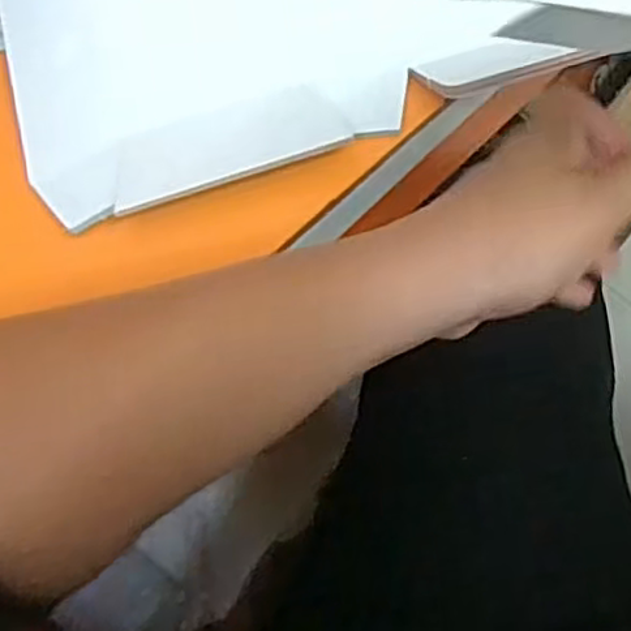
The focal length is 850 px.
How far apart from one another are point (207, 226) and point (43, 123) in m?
0.094

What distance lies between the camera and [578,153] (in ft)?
0.982

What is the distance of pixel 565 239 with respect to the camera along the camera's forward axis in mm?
279

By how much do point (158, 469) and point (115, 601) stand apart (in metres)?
0.625

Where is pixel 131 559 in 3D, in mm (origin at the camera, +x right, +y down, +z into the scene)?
(-161, 216, 898)

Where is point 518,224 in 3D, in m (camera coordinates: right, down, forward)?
(0.068, -0.031, 0.279)

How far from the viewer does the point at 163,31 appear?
16.67 inches

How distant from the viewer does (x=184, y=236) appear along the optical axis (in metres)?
0.404

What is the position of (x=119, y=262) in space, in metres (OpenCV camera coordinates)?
(-0.085, -0.027, 0.408)

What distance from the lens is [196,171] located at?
1.320 ft

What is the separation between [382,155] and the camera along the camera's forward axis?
15.65 inches

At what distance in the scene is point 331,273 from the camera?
287 mm

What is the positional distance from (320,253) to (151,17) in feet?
0.673

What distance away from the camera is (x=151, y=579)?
90.6 cm

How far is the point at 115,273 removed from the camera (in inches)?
16.10
